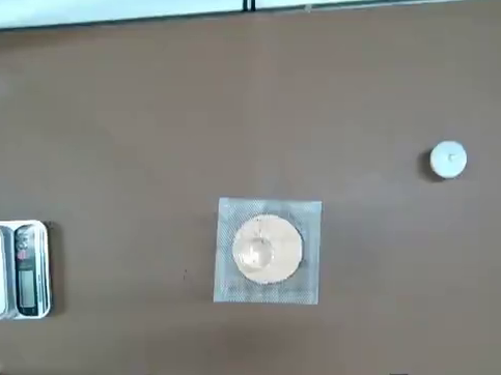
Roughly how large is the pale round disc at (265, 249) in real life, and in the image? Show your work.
True size ≈ 8.3 cm
Endpoints: (232, 249), (302, 249)
Size in the image = 302 - 232 = 70 px
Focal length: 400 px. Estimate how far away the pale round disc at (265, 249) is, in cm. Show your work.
Distance = focal length · true size / size in the image = 400 · 8.3 / 70 = 47.4 cm
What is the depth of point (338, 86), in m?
0.604
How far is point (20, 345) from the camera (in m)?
0.623
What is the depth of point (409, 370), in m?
0.601
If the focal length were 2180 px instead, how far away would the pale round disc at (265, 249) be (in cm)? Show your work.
Distance = focal length · true size / size in the image = 2180 · 8.3 / 70 = 258.5 cm
